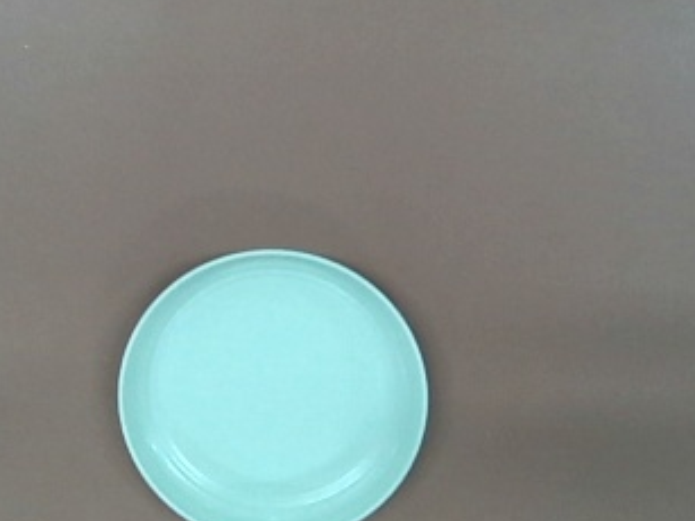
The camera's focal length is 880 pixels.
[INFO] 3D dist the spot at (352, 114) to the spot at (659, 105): 0.193 meters
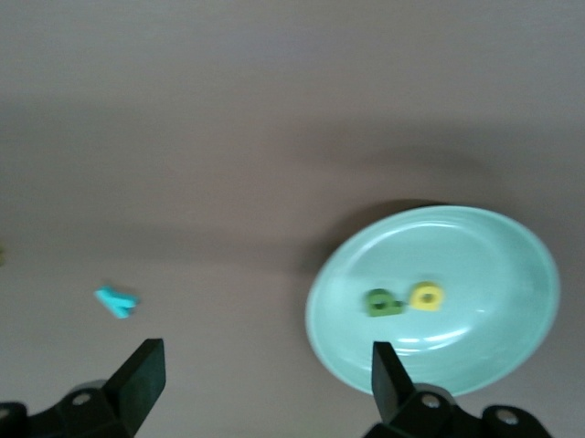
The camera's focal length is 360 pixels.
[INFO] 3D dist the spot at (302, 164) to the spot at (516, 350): 0.248 meters
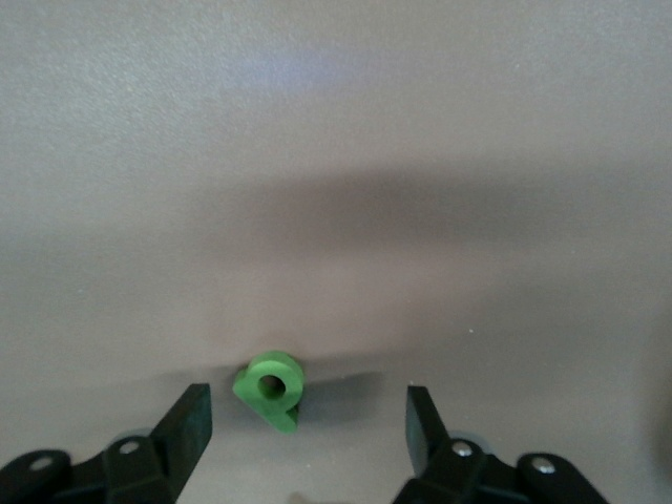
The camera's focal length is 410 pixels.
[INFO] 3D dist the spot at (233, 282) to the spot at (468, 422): 0.118 meters
